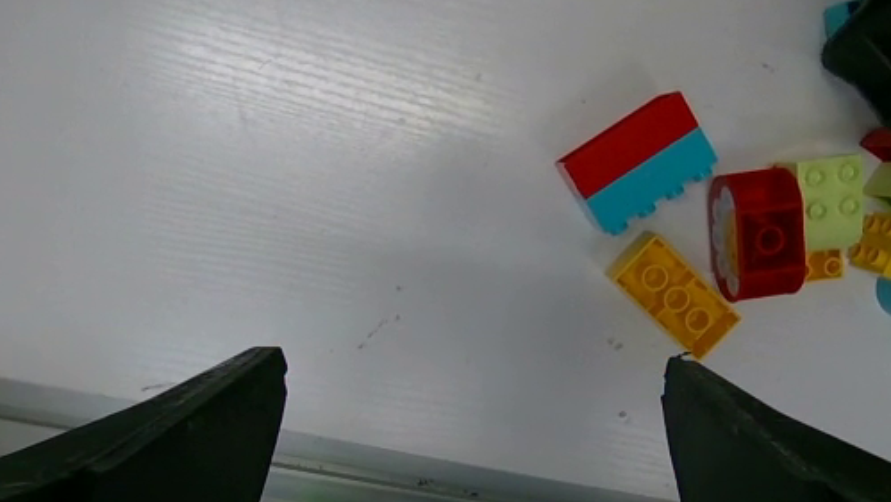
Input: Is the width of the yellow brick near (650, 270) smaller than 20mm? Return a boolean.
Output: False
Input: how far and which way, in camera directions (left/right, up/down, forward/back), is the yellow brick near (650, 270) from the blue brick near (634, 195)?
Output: Right: 12mm / down: 35mm / forward: 23mm
